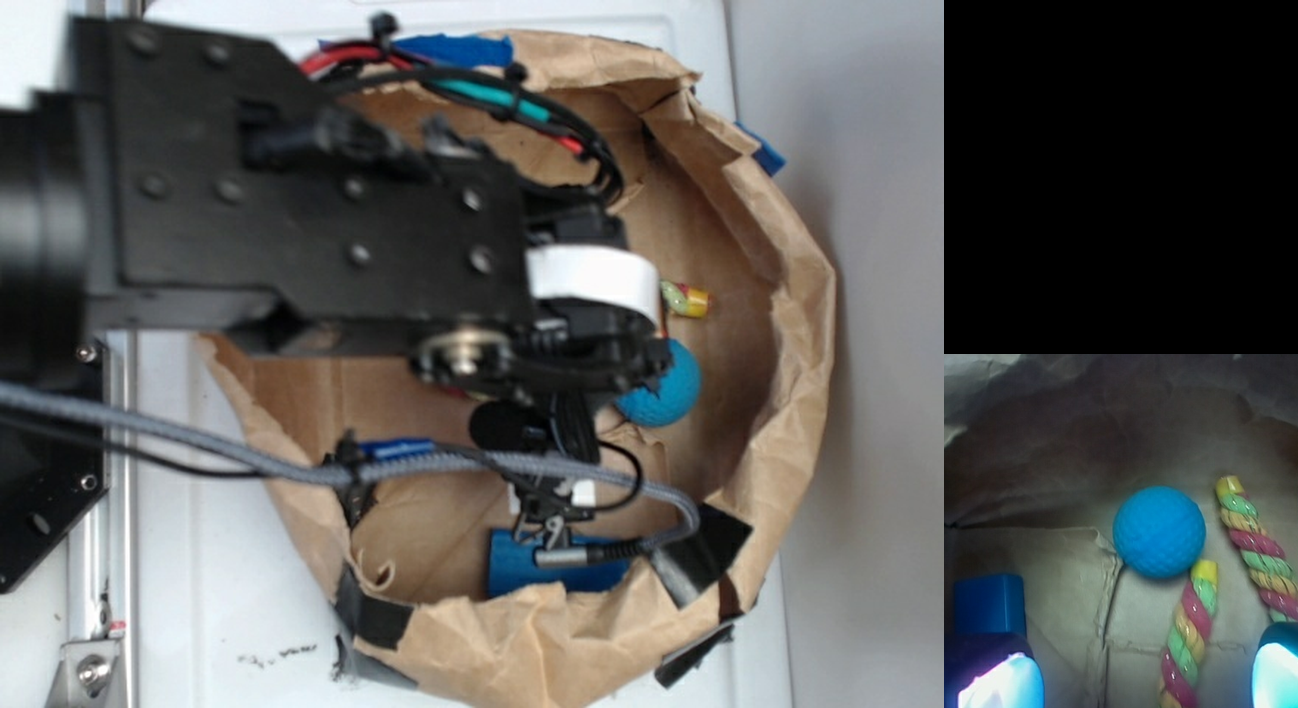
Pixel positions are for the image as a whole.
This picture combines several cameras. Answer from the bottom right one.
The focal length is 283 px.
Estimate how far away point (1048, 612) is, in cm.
13.9
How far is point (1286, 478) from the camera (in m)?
0.145
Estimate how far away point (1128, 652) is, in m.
0.132
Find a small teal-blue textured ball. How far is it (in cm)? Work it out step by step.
Location: (1159, 532)
Edges: (1125, 502), (1193, 561)
Span in the image = √((1193 - 1125)² + (561 - 502)²) = 90 px
Actual span ≈ 3.8 cm
Depth = focal length · actual span / span in the image = 283 · 3.8 / 90 = 11.9 cm
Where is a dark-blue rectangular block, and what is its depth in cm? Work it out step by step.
Location: (989, 603)
Edges: (953, 605), (1024, 605)
Span in the image = 1024 - 953 = 71 px
Actual span ≈ 3.3 cm
Depth = focal length · actual span / span in the image = 283 · 3.3 / 71 = 13.2 cm
